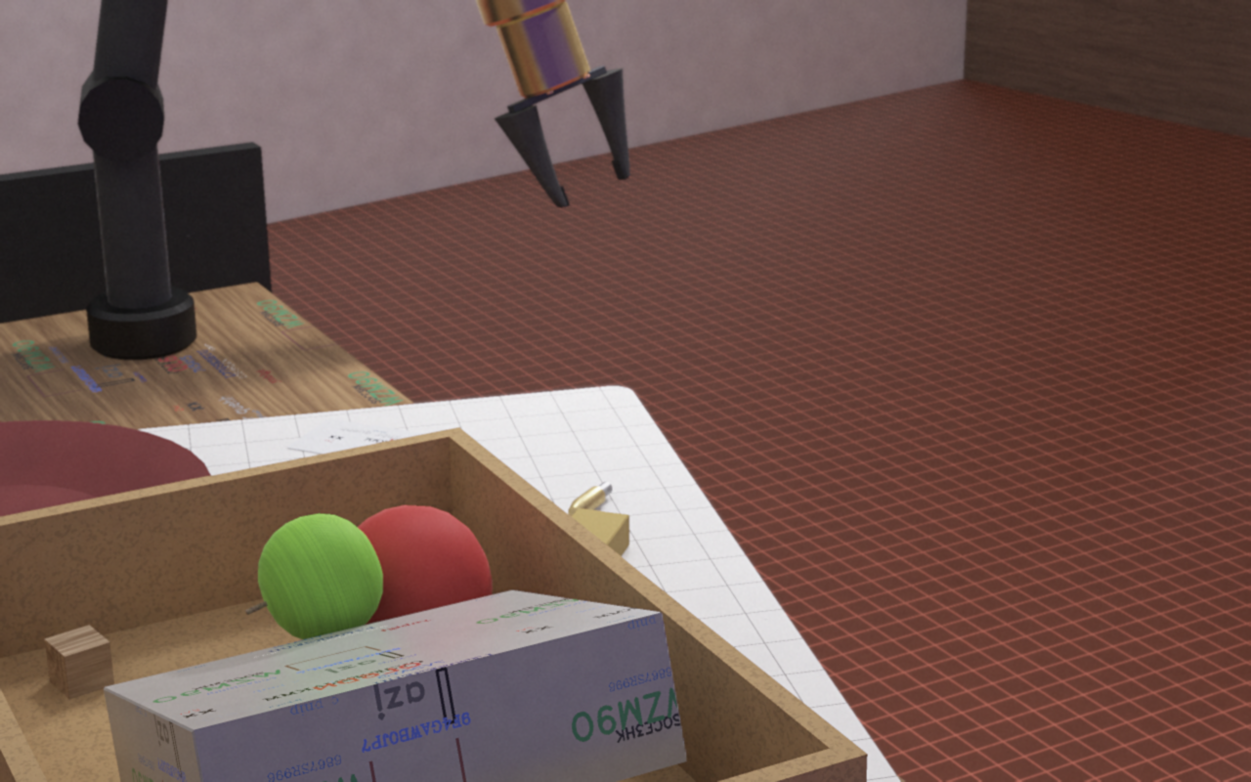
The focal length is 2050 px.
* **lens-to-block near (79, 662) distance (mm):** 996
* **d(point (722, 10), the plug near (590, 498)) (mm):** 3647
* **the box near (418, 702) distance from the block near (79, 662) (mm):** 280
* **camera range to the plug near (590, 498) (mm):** 1204
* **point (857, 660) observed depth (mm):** 2356
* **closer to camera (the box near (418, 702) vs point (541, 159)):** box near (418, 702)
